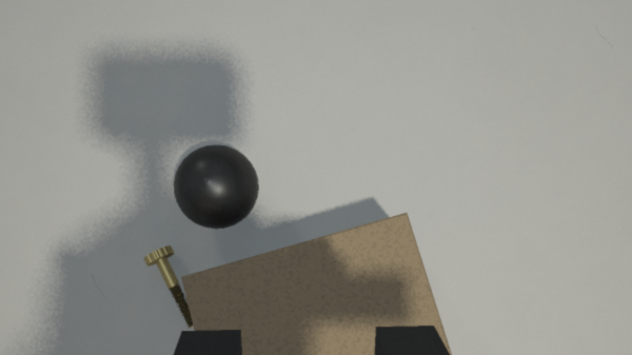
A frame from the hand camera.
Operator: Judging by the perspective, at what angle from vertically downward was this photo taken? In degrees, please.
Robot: 9
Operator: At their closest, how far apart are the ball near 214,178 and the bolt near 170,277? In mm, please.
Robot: 20
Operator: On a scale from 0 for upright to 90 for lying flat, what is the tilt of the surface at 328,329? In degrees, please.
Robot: 90
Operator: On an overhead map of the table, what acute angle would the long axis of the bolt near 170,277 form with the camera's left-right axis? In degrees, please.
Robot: 62
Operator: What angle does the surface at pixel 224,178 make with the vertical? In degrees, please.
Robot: 67
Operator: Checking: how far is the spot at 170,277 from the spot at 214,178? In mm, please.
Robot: 60
